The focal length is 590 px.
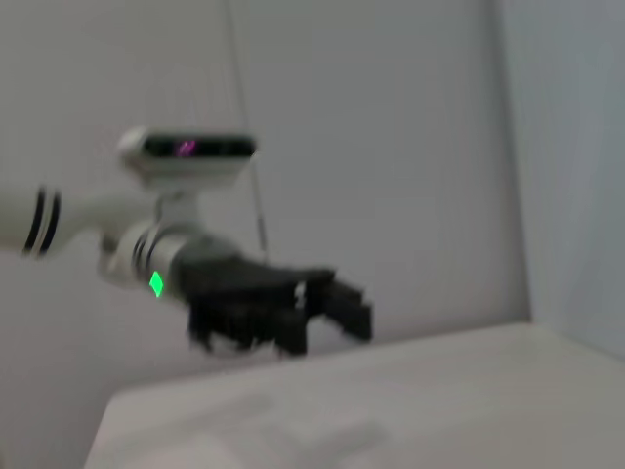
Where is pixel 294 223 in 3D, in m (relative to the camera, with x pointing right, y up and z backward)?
(-0.033, 0.017, -0.779)

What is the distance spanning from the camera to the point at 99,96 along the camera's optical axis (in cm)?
71.6

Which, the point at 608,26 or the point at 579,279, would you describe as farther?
the point at 579,279

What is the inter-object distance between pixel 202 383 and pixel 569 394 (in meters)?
0.430

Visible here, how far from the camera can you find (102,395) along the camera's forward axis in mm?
777

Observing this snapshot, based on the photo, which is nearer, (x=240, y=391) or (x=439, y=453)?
(x=439, y=453)

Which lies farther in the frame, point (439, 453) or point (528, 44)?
point (528, 44)

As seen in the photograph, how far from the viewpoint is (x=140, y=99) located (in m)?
0.724

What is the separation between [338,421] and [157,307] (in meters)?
0.297

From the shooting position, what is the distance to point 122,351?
77.2cm

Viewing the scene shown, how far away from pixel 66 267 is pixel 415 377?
1.472 ft

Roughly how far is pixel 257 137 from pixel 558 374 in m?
0.452

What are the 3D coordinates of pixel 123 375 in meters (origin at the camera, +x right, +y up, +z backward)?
(-0.255, -0.182, -0.777)

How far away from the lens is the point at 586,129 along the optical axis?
65.1cm

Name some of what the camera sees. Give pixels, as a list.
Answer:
- green indicator light (154, 283)

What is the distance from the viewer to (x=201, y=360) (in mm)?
790

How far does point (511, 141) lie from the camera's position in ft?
2.636

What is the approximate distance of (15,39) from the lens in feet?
2.272
